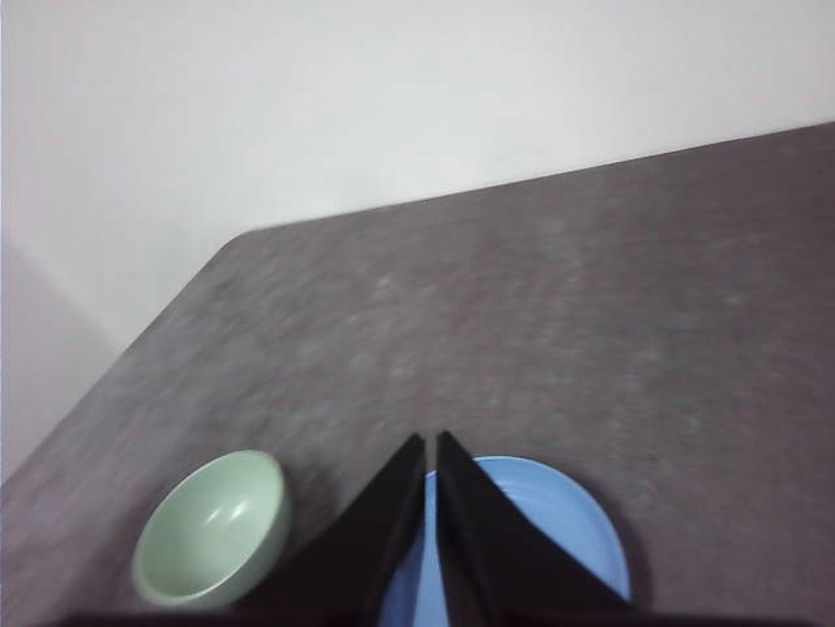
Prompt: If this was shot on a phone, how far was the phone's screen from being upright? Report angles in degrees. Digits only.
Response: 35

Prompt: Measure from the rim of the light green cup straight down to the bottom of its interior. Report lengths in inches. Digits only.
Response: 2

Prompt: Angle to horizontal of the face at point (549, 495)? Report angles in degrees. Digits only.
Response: 43

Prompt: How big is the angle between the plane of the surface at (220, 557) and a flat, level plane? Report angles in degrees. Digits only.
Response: 4

